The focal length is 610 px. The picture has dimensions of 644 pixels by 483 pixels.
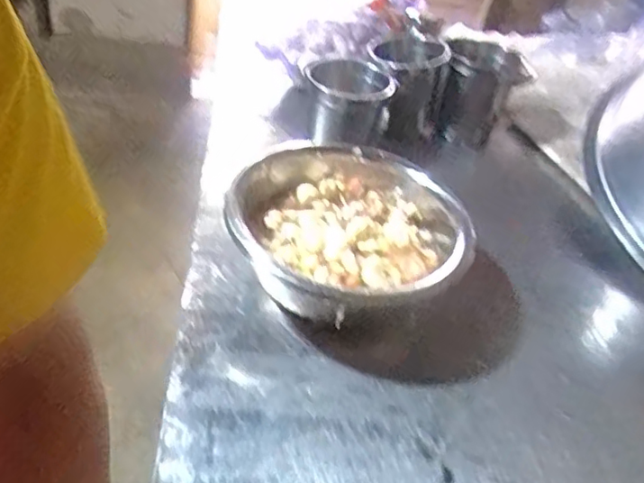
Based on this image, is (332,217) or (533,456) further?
(332,217)

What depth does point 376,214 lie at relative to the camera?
2.622ft

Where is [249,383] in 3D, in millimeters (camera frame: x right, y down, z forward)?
(-76, 148, 631)

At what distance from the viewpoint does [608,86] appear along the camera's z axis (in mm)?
1135

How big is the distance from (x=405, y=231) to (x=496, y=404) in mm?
238

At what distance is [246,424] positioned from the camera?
595mm

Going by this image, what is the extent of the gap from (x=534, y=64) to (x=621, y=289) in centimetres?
57.2

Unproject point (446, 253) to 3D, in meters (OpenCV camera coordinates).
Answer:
(0.153, 0.015, 0.759)

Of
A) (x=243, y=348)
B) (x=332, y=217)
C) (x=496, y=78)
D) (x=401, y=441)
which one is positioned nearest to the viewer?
(x=401, y=441)

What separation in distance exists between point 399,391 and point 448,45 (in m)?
0.620

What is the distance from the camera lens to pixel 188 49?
2.267 m

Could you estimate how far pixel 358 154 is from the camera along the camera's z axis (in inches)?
32.12

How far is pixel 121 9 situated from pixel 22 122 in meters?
2.103

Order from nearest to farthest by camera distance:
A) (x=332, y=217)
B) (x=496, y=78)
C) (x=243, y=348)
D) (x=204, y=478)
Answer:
(x=204, y=478), (x=243, y=348), (x=332, y=217), (x=496, y=78)

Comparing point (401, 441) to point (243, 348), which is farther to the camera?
point (243, 348)

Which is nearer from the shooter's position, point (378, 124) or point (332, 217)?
point (332, 217)

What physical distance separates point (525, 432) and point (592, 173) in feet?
1.548

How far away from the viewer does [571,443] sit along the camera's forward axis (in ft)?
2.061

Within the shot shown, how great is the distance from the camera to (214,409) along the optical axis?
60.1 cm

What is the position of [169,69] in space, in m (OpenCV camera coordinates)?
(-0.566, -0.638, 2.228)

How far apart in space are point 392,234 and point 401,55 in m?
0.423

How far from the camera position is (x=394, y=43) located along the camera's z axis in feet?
3.488

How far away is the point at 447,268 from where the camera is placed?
0.676 meters
